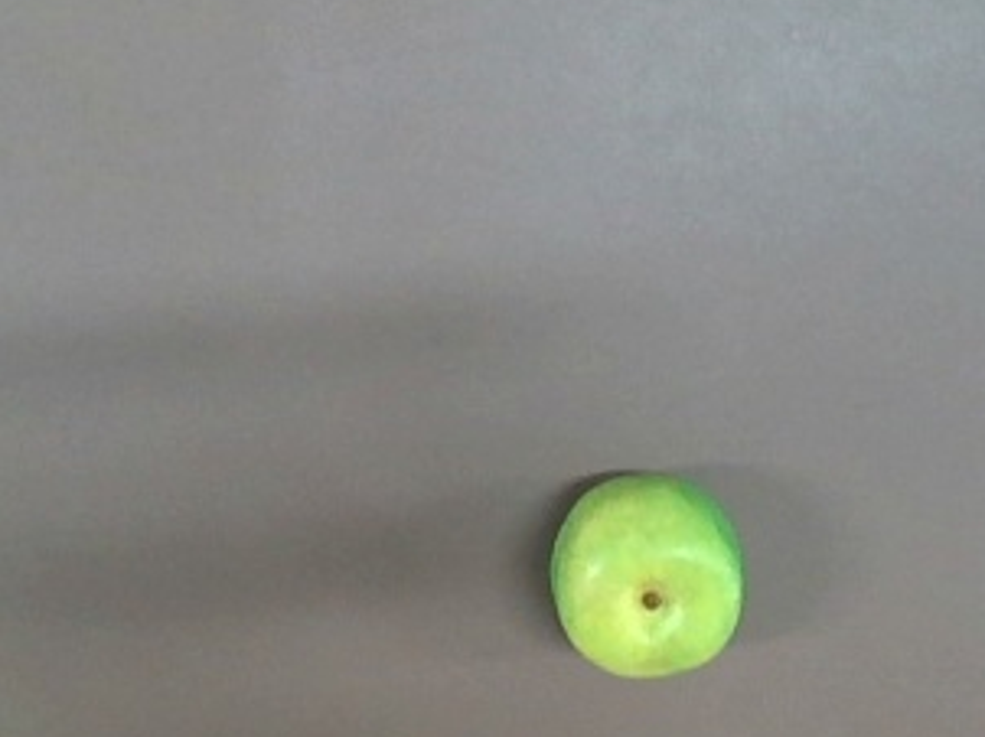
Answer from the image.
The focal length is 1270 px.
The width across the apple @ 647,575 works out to 0.076 m.
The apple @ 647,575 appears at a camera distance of 0.494 m.
